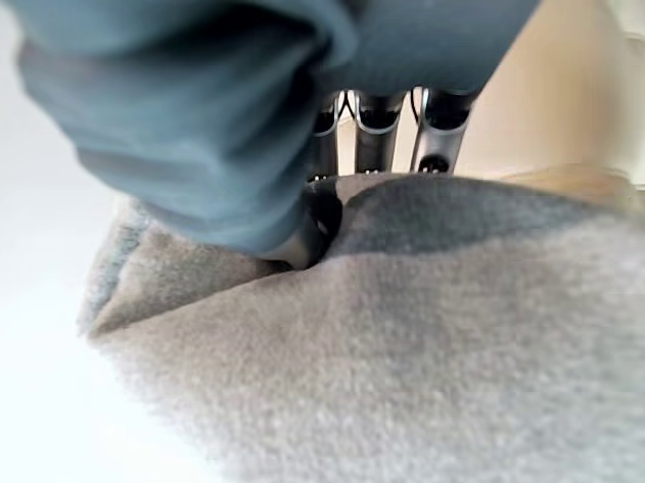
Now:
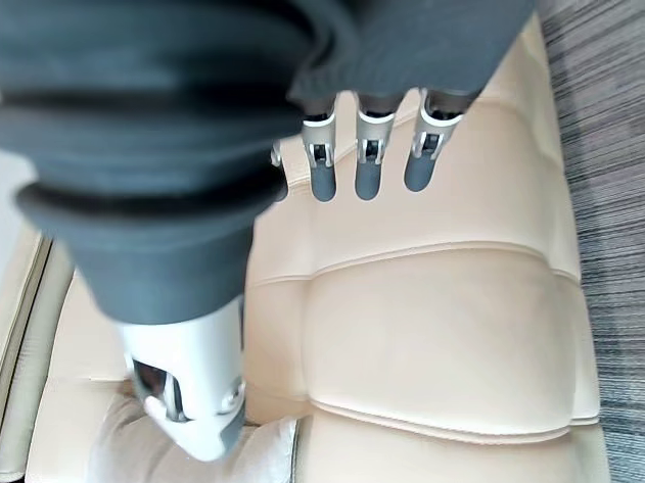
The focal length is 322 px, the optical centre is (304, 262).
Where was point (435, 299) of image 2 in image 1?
hidden
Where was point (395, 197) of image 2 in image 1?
out of view
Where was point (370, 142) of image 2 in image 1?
moved
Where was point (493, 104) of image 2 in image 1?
out of view
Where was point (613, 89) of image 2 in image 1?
out of view
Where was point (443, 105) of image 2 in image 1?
on the gripper
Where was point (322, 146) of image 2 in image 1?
moved
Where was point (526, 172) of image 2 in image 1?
out of view
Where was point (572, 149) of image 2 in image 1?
out of view
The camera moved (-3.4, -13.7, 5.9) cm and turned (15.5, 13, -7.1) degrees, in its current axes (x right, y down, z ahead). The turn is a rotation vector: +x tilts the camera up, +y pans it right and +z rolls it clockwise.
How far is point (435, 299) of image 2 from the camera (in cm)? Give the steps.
In image 1: hidden, so can't triangulate
Estimated depth ≈ 39.5 cm
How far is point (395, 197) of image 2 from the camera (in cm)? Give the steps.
In image 1: out of view, so can't triangulate
Estimated depth ≈ 46.4 cm
